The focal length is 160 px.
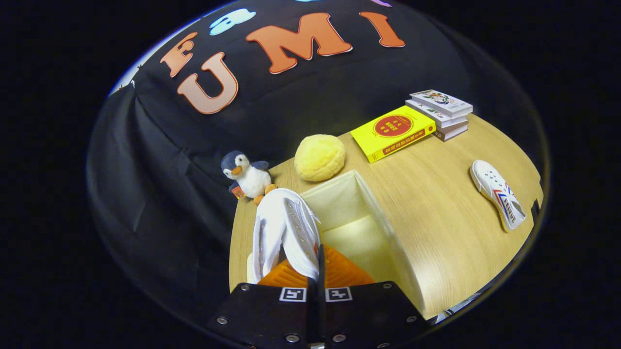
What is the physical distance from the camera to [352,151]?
1.774 feet

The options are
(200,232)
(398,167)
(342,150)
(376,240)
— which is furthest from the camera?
(200,232)

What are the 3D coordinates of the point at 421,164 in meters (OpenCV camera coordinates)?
(0.297, -0.052, 0.375)

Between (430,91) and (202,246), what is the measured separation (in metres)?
1.525

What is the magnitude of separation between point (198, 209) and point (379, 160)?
1.013m

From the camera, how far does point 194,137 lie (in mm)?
663

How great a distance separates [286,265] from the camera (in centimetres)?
10.0

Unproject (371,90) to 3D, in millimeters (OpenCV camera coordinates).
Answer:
(245, -450, 557)

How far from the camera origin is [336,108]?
2.045 ft

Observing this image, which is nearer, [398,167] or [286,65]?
[398,167]

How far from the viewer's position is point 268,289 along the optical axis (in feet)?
0.208

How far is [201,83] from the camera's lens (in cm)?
43.8

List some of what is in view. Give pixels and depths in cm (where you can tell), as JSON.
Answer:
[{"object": "round yellow cushion", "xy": [319, 157], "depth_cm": 43.5}, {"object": "plush penguin", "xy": [246, 175], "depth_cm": 52.3}, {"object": "white canvas lace-up shoe", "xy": [285, 233]}, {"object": "open cream fabric storage box", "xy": [388, 228]}, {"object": "light wooden table", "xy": [447, 228], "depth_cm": 23.1}]

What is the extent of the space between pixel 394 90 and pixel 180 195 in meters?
1.310

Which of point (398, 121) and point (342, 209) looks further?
point (398, 121)

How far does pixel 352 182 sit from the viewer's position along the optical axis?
0.258m

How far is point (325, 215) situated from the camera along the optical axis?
1.036ft

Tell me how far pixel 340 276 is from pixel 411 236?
0.862 ft
